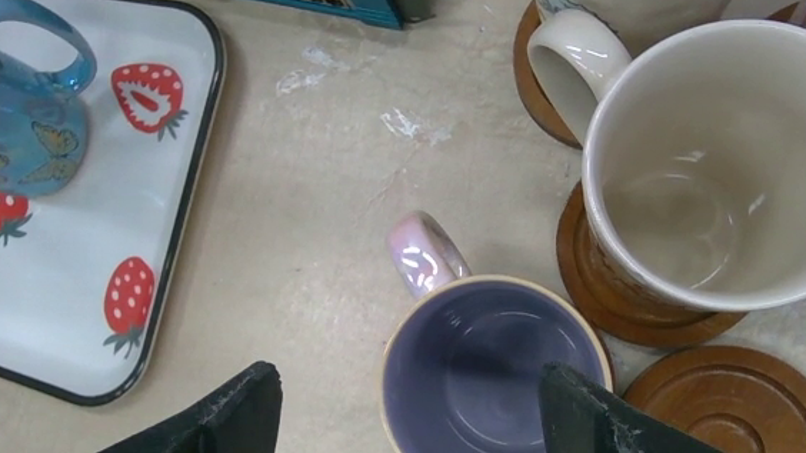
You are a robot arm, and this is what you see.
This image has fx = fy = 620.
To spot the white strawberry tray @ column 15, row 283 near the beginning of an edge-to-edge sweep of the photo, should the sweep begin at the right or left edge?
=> left
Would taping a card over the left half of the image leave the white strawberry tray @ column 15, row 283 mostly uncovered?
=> no
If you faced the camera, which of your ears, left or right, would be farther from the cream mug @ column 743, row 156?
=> right
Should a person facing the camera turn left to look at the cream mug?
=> yes
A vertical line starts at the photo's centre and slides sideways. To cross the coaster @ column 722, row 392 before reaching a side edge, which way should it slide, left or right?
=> right
